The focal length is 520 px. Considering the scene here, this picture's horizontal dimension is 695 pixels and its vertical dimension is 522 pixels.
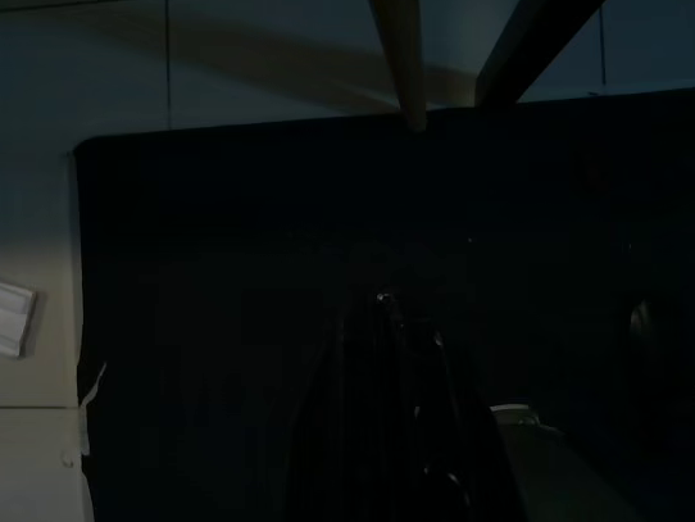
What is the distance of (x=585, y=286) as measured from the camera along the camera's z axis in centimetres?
67.4

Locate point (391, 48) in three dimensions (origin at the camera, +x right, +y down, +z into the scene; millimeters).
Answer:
(42, -203, 491)

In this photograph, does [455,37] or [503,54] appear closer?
[503,54]

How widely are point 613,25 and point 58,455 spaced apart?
0.95m

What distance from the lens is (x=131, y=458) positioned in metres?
0.72

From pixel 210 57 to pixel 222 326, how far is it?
0.37 metres

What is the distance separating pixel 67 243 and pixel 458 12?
0.62 metres

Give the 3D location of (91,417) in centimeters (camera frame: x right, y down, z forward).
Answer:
(-35.6, 21.8, 72.0)

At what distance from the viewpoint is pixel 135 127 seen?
2.339 feet

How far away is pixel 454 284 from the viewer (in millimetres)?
683

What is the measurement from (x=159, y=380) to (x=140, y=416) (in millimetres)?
57

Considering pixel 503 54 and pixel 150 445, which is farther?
pixel 150 445

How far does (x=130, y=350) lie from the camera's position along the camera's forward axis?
71.4 centimetres

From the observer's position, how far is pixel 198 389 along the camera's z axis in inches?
27.86

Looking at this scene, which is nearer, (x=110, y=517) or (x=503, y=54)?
(x=503, y=54)

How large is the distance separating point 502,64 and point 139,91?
0.49m

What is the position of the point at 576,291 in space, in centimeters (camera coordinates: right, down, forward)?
(29.0, 3.9, 67.4)

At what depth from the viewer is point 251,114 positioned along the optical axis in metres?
0.70

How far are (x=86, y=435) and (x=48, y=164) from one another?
385 mm

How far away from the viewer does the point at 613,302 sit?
2.207ft

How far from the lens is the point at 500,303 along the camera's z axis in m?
0.68
